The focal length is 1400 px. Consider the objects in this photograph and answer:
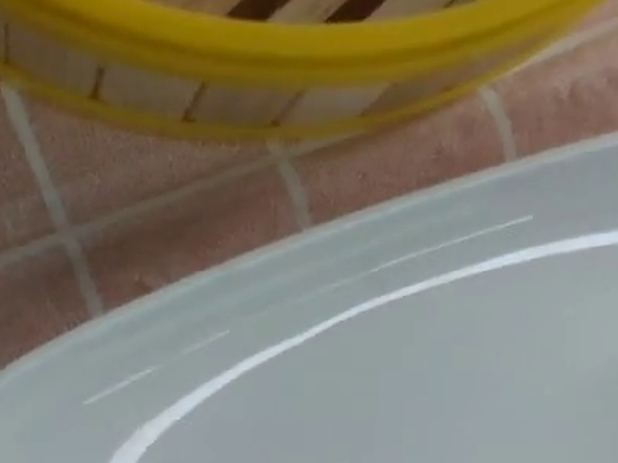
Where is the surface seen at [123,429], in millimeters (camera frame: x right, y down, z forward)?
(-37, 39, 274)

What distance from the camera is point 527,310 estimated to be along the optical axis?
0.297 meters

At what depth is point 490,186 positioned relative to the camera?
0.287 metres

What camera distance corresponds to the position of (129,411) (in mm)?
275

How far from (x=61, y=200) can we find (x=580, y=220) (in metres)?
0.108

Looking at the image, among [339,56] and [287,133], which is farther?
[287,133]

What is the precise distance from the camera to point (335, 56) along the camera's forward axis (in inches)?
9.27

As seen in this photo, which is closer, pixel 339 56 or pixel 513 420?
pixel 339 56

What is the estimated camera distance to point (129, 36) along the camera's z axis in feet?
0.754

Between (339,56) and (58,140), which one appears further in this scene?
(58,140)

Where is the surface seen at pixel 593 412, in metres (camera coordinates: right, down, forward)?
(0.060, 0.039, 0.300)

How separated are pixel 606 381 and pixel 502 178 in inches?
2.00

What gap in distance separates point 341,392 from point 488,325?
0.034m

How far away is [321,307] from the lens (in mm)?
286

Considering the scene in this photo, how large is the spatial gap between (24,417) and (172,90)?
0.068 metres

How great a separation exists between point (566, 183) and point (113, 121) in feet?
0.306

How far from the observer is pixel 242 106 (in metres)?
0.263

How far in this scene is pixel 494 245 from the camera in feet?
0.966

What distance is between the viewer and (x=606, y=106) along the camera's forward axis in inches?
12.27

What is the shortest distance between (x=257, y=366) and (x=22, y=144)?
0.217ft

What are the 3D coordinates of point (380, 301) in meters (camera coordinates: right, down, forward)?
(0.015, 0.014, 0.289)
